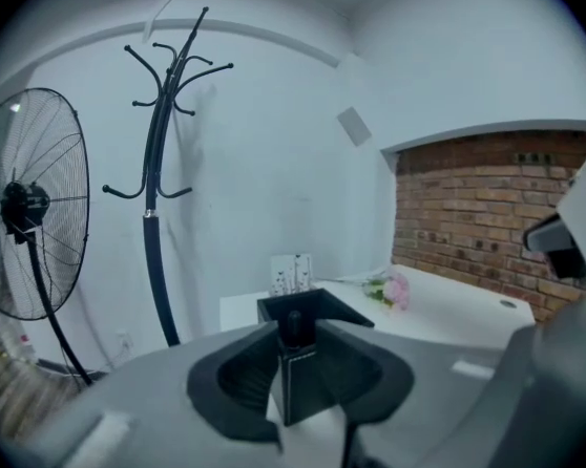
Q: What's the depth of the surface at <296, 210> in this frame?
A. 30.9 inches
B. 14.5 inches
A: A
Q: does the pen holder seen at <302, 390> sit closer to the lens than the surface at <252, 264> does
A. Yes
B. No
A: A
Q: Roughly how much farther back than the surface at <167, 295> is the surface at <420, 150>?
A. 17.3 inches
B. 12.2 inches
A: B
